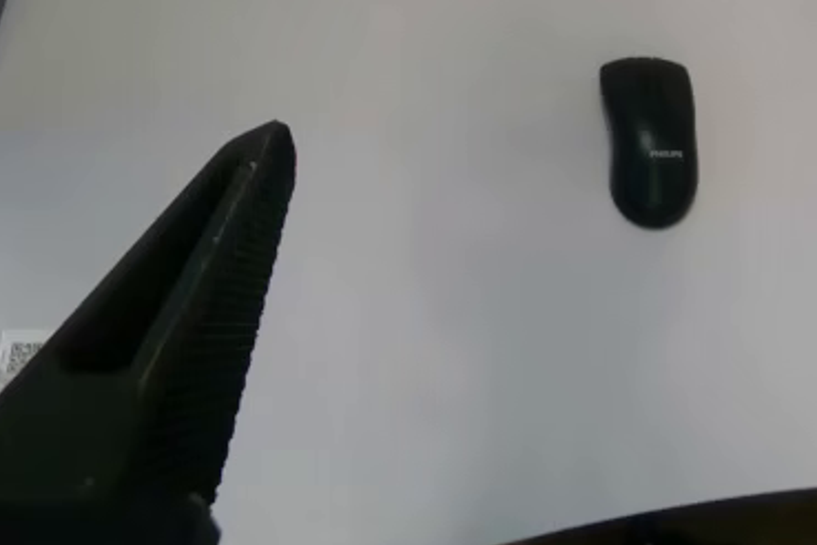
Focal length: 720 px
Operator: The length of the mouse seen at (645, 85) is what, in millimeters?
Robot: 107 millimeters.
